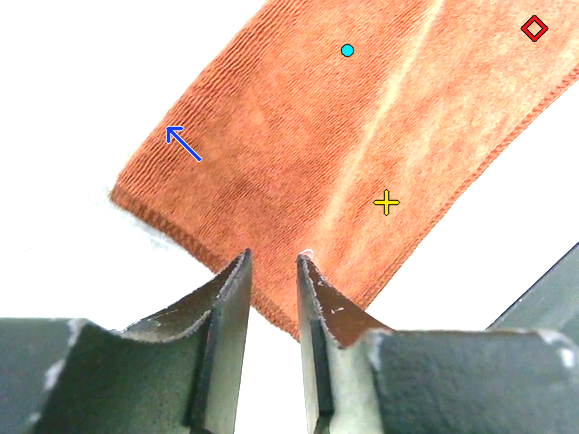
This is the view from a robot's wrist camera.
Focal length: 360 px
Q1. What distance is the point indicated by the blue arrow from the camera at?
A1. Its depth is about 14.4 centimeters.

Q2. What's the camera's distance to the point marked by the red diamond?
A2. I'd estimate 18.1 centimeters.

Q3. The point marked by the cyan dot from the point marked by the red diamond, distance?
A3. That's roughly 10.6 centimeters.

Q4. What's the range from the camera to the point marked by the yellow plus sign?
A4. Its depth is about 19.5 centimeters.

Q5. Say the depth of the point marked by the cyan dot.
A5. About 15.6 centimeters.

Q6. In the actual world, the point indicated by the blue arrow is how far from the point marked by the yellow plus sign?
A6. Straight line: 11.8 centimeters.

